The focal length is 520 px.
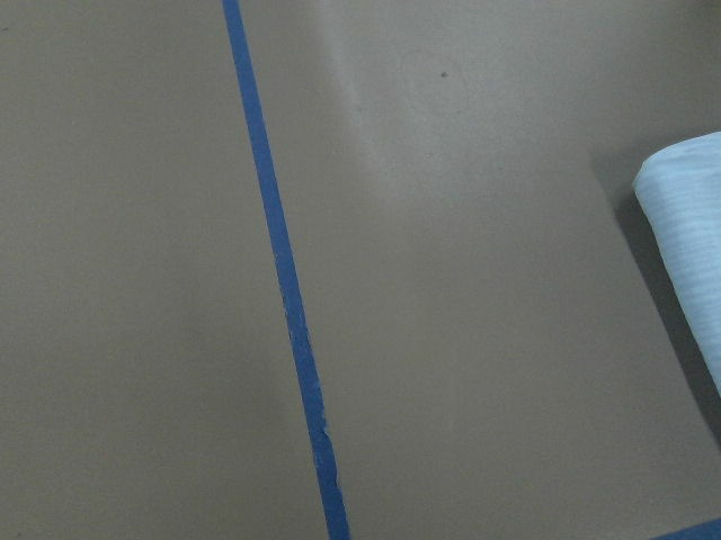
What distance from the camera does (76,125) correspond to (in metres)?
0.299

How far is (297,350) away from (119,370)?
0.292ft

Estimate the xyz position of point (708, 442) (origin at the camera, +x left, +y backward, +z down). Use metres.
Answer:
(-0.183, -0.274, 0.089)

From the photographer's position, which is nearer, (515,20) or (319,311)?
(319,311)

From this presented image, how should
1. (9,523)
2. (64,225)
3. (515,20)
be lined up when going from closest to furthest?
(9,523)
(64,225)
(515,20)

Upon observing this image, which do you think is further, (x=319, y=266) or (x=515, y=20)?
(x=515, y=20)

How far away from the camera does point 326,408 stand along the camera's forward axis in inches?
10.42

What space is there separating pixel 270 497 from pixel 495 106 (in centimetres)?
25.7

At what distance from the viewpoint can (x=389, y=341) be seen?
277 millimetres

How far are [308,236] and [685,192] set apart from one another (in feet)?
0.704

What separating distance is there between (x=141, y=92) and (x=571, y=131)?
0.856ft

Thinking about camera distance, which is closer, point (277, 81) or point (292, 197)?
point (292, 197)

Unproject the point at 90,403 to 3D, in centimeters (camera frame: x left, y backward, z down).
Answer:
(13.3, -25.7, 6.4)

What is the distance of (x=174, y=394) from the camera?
0.261 m

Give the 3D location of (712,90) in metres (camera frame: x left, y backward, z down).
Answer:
(-0.230, -0.341, -0.120)

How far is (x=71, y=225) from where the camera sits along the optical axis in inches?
11.10

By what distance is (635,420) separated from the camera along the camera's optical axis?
27.5cm

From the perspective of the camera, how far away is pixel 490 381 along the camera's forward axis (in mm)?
275

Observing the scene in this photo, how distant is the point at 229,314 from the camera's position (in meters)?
0.275

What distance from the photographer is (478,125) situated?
1.049 feet

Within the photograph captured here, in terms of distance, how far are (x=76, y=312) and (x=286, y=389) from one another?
0.380 ft

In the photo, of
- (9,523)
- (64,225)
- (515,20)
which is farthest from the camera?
(515,20)

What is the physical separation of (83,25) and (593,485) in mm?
390
